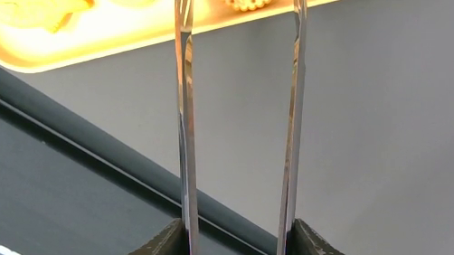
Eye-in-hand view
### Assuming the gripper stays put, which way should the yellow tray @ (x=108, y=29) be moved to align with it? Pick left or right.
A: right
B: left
A

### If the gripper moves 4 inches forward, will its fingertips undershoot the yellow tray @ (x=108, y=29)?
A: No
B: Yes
B

